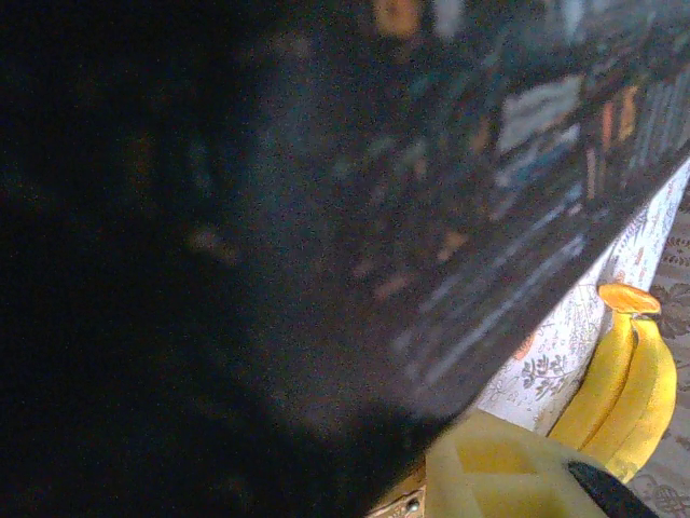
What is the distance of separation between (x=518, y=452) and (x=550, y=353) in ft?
0.879

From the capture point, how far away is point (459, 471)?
0.061 metres

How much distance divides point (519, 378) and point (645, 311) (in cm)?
13.8

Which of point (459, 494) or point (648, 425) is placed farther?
point (648, 425)

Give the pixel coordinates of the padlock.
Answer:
(400, 504)

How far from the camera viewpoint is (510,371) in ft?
0.854

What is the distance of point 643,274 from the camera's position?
0.435 meters

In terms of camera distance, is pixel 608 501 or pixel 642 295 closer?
pixel 608 501

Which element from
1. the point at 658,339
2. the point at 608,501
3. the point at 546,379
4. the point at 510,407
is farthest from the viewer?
the point at 658,339

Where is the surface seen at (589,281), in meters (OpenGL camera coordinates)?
(0.183, -0.016, -0.317)

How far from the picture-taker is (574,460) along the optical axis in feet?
0.202

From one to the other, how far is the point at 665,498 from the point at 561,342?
33.8cm

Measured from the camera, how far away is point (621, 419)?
334 mm

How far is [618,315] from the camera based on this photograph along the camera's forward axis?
353 mm

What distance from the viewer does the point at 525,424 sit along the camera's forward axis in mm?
307

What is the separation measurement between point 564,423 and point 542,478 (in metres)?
0.345

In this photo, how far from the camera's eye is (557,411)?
353 mm

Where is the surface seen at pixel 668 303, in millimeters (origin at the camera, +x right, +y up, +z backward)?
(388, -53, -503)
